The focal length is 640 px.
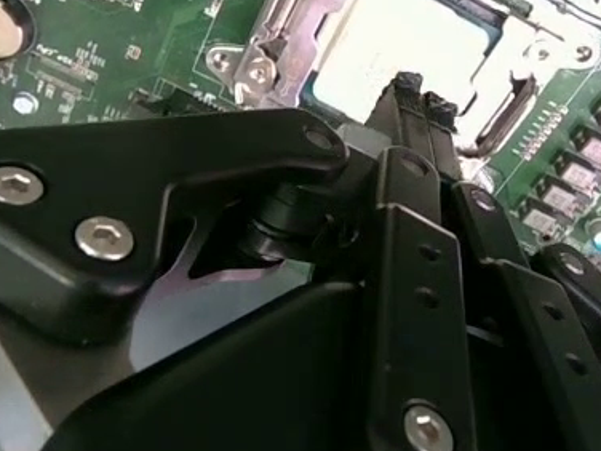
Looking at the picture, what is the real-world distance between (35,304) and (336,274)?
0.04 m

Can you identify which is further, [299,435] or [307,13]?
[307,13]

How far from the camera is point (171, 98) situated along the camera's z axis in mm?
198

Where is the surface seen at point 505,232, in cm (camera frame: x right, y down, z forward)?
(3.8, 0.1, 11.5)

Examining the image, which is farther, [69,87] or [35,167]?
[69,87]

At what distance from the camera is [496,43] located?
0.17 meters

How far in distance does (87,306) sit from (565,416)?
55mm

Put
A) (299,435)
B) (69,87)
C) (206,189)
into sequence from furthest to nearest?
(69,87), (206,189), (299,435)

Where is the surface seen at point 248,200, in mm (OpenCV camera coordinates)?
(-8, -4, 107)

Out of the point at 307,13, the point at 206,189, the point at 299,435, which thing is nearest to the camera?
the point at 299,435

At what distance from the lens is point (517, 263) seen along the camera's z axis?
4.20 inches

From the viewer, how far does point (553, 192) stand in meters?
0.20

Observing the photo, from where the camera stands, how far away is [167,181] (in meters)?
0.09

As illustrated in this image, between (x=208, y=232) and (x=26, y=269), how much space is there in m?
0.04

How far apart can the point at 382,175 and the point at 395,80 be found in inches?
2.02

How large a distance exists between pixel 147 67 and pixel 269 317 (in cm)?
14.3

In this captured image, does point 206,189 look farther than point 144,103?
No

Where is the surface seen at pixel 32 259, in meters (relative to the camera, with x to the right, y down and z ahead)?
(-0.028, 0.003, 0.069)

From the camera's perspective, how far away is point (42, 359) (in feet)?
0.23

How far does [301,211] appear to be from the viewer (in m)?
0.11

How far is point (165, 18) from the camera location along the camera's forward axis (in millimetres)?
190

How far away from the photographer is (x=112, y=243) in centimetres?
7.4

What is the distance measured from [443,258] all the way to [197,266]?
39mm
